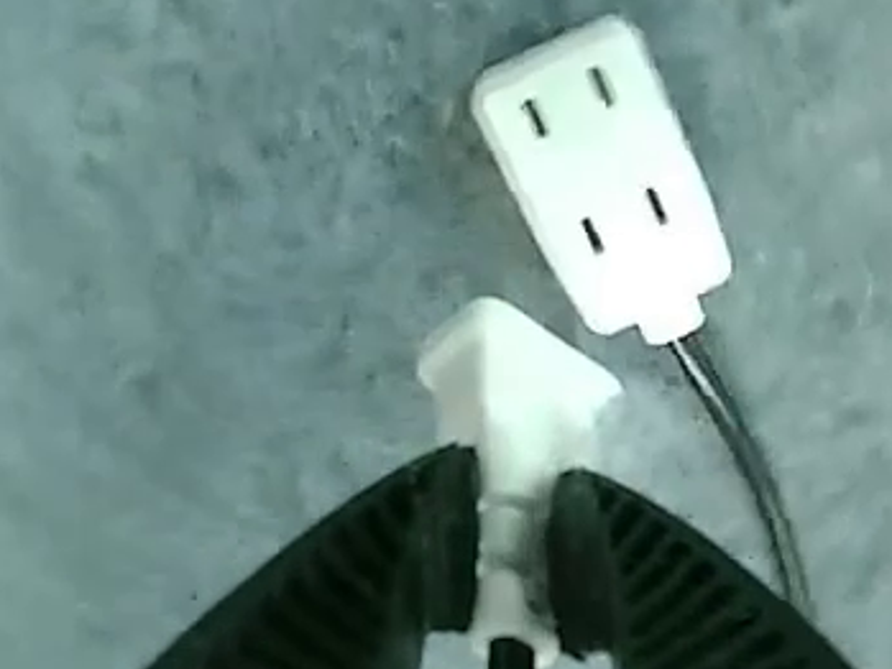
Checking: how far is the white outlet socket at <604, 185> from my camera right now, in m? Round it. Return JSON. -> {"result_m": 0.19}
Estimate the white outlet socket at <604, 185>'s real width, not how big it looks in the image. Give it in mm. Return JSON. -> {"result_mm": 30}
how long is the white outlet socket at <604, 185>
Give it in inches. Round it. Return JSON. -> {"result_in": 2}
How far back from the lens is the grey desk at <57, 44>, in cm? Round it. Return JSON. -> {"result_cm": 20}
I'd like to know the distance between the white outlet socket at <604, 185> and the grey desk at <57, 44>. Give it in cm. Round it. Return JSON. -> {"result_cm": 10}
